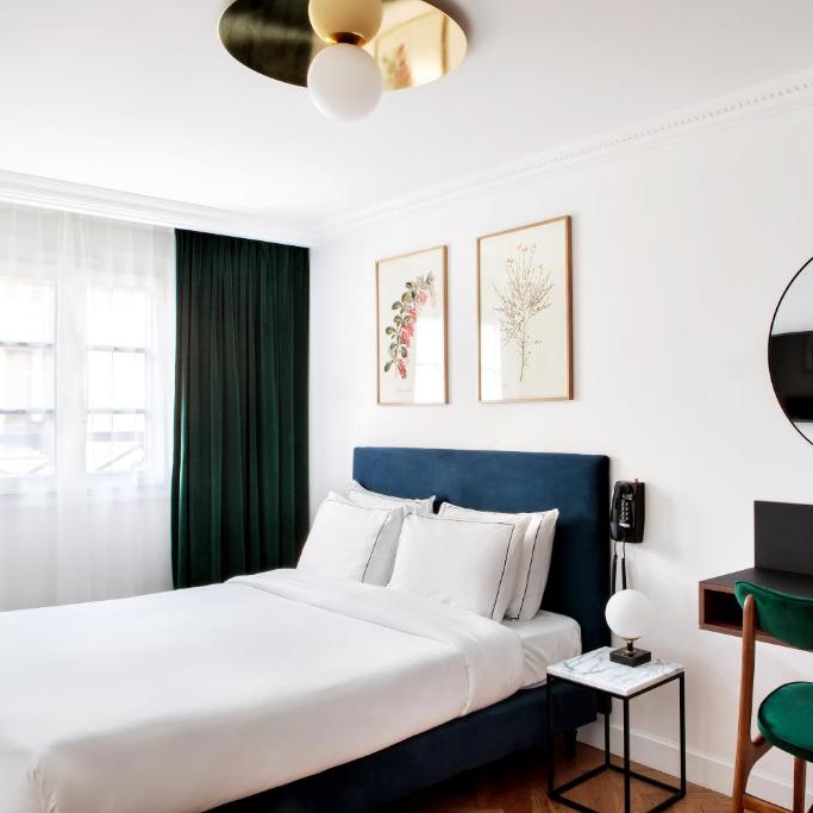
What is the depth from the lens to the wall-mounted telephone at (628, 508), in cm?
318.8
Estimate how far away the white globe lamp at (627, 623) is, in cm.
283.4
